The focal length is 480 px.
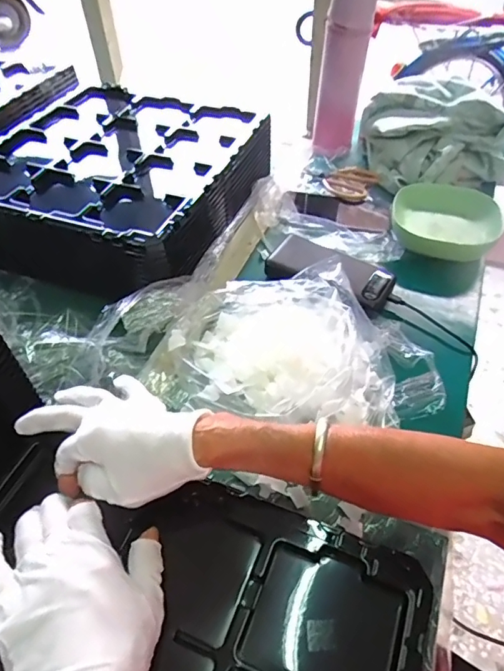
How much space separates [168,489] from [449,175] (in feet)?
2.095

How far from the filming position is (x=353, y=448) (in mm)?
324

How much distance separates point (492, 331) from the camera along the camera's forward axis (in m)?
1.520

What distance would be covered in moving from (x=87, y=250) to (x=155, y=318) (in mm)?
124

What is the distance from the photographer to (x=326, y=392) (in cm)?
45.0

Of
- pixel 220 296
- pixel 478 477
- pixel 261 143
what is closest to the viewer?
pixel 478 477

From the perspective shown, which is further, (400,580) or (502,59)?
(502,59)

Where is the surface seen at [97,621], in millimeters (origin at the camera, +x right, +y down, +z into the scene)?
(-89, 165, 272)

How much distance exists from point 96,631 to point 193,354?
11.14 inches

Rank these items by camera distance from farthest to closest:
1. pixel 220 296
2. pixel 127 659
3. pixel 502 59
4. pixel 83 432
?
pixel 502 59, pixel 220 296, pixel 83 432, pixel 127 659

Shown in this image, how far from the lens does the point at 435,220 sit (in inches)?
27.34

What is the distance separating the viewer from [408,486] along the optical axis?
32.2 centimetres

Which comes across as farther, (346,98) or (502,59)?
(502,59)

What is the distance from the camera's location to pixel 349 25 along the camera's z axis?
66.2 cm

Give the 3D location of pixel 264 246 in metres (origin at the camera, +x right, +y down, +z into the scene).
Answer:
(0.017, -0.121, 0.652)

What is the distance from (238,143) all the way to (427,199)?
0.292 metres

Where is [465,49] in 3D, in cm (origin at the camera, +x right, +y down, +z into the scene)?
(69.3, -92.6, 155.3)

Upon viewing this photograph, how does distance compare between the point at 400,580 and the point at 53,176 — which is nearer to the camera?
the point at 400,580

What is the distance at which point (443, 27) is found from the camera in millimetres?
1467

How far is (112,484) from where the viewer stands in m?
0.329

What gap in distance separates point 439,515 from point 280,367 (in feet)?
0.664

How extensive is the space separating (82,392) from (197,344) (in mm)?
142

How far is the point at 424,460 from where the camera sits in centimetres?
31.8
